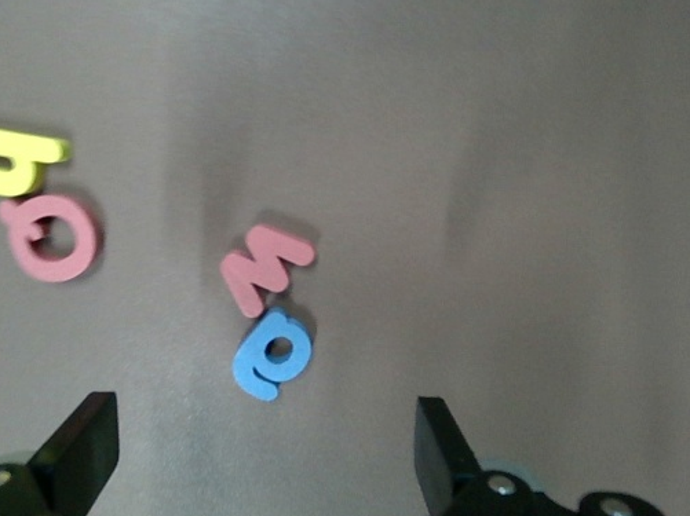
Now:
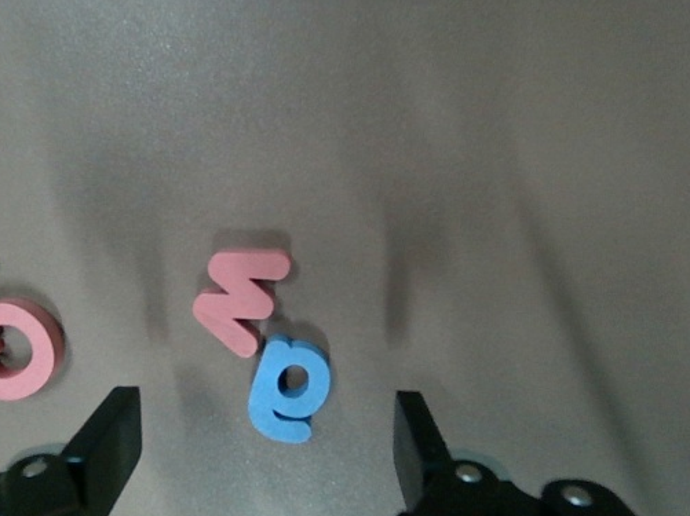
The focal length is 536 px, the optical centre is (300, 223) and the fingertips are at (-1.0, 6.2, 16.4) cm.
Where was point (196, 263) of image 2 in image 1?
[237, 226]
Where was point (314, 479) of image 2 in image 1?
[264, 433]
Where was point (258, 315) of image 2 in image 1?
[272, 287]
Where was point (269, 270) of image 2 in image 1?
[295, 254]
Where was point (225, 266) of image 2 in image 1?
[260, 238]
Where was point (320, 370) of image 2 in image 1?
[303, 349]
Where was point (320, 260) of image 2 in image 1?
[337, 262]
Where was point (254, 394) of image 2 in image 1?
[243, 349]
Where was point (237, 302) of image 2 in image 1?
[259, 270]
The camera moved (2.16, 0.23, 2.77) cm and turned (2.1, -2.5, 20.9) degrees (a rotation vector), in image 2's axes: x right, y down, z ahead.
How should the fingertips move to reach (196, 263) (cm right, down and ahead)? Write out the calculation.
Match in image 1: (237, 226)
Lens distortion: small
Corrected for the turn = (237, 226) rotated by (-2.1, 2.5, -20.9) degrees = (269, 263)
Disparity in x = 269 − 196 = 73 px
Pixels from centre = 269 − 300 = -31 px
Depth = (focal length × move right − pixels from centre × move ahead) / disparity = (536 × 2.16 − (-31) × 2.77) / 73 = (1157.76 − (-85.87)) / 73 = 1243.63 / 73 = 17.0 cm
Right of the camera = (x − centre x) × depth / focal length = (196 − 300) × 17.0 / 536 = -3.3 cm
Down from the camera = (y − centre y) × depth / focal length = (263 − 223) × 17.0 / 536 = 1.3 cm
Offset = (right, down, depth) − fingertips = (-3.3, 1.3, 17.0) − (-1.0, 6.2, 16.4) = (-2.3, -4.9, 0.6) cm
Between the fingers? no
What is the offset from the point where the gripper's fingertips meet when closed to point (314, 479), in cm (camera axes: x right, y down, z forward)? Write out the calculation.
Match in image 1: (264, 433)
Lens distortion: small
Corrected for the turn = (264, 433) rotated by (-2.1, 2.5, -20.9) degrees = (369, 451)
Disparity in x = 369 − 314 = 55 px
Pixels from centre = 369 − 300 = 69 px
Depth = (focal length × move right − pixels from centre × move ahead) / disparity = (536 × 2.16 − 69 × 2.77) / 55 = (1157.76 − 191.13) / 55 = 966.63 / 55 = 17.6 cm
Right of the camera = (x − centre x) × depth / focal length = (314 − 300) × 17.6 / 536 = 0.5 cm
Down from the camera = (y − centre y) × depth / focal length = (479 − 223) × 17.6 / 536 = 8.4 cm
Offset = (right, down, depth) − fingertips = (0.5, 8.4, 17.6) − (-1.0, 6.2, 16.4) = (1.5, 2.2, 1.2) cm
Between the fingers? no
